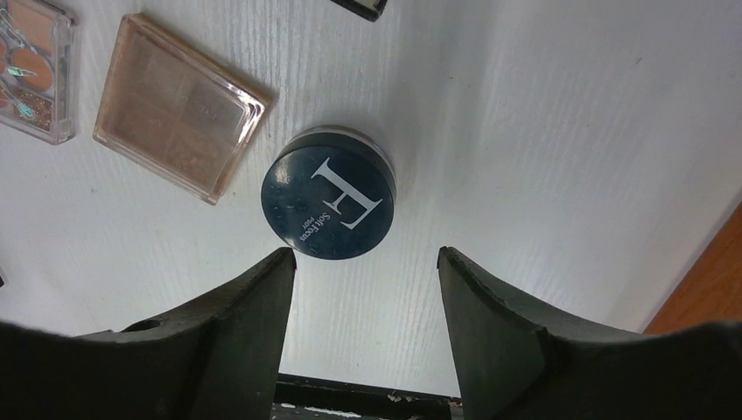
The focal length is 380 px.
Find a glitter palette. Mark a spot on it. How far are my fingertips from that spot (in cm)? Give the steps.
Where the fingertips would meet: at (365, 253), depth: about 15.0 cm
Glitter palette: at (181, 113), depth: about 17.8 cm
Ahead = object depth - fingertip depth = 17.8 - 15.0 = 2.8 cm
Right of the fingertips: about -8.7 cm
Down from the fingertips: about -6.3 cm
Straight-line distance = sqrt(ahead^2 + right^2 + down^2) = sqrt(2.8^2 + (-8.7)^2 + (-6.3)^2) = 11.1 cm
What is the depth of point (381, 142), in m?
0.186
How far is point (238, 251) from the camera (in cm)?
23.2
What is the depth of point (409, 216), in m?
0.207
